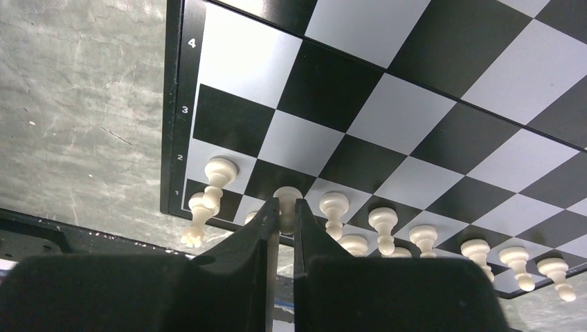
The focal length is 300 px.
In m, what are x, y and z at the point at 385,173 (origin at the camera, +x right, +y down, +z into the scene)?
(0.042, 0.004, 0.146)

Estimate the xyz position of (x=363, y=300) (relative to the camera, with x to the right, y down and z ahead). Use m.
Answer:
(0.007, 0.014, 0.030)

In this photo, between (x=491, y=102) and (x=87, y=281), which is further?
(x=491, y=102)

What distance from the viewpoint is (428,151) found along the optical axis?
13.4 cm

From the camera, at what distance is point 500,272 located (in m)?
0.211

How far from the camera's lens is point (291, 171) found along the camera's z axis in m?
0.151

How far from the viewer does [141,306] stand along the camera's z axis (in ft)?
0.098

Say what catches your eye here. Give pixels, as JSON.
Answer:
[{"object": "white pawn", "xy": [285, 197]}]

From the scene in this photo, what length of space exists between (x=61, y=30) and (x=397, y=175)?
161 mm

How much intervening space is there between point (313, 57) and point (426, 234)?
0.123 metres

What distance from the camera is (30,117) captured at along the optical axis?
16.2 centimetres

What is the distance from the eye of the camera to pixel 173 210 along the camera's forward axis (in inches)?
7.41

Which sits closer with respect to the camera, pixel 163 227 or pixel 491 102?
pixel 491 102

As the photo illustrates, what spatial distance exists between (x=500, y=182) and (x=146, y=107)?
0.178 m

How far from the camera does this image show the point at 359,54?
0.342ft

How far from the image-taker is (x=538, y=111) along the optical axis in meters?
0.114

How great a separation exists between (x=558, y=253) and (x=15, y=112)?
1.076 feet

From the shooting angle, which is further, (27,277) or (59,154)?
(59,154)
